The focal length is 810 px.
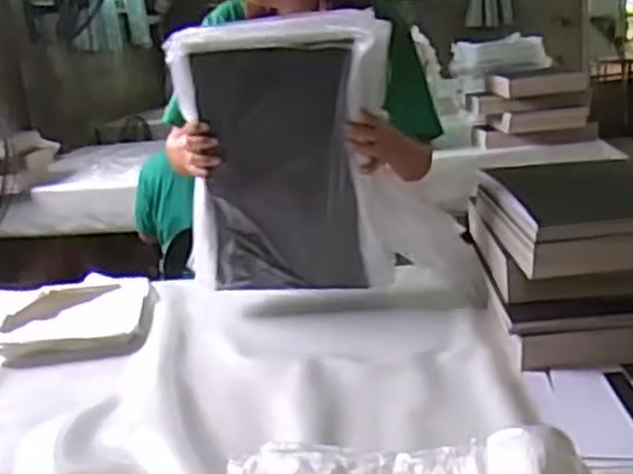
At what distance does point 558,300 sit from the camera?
100.8 centimetres

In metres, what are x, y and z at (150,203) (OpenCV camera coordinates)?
(-0.460, -0.092, 2.240)

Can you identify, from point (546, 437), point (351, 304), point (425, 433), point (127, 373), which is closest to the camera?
point (546, 437)

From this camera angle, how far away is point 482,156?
97.05 inches

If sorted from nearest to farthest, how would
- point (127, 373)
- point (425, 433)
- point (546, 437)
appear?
point (546, 437)
point (425, 433)
point (127, 373)

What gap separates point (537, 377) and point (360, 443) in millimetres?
233

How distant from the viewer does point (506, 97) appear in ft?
8.013

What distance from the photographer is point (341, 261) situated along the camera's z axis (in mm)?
1206

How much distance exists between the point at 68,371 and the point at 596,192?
41.92 inches

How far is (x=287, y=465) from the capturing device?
76.9cm

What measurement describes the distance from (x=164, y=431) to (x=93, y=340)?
0.312 metres

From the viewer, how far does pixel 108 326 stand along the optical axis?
4.001 ft

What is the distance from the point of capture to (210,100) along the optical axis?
3.916 ft

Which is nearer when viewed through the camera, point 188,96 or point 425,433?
point 425,433

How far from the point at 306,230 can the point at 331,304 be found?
11.7 cm

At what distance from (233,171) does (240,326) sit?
232 mm

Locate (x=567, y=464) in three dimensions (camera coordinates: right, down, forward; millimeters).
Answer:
(217, 197, 712)

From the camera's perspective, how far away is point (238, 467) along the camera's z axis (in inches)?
29.85

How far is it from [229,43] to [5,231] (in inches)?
60.03

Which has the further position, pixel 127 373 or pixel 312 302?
pixel 312 302

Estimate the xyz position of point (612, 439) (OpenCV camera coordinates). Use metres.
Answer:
(0.291, 0.200, 0.811)

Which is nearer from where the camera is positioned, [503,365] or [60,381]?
[503,365]

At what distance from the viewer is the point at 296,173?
1.201 m
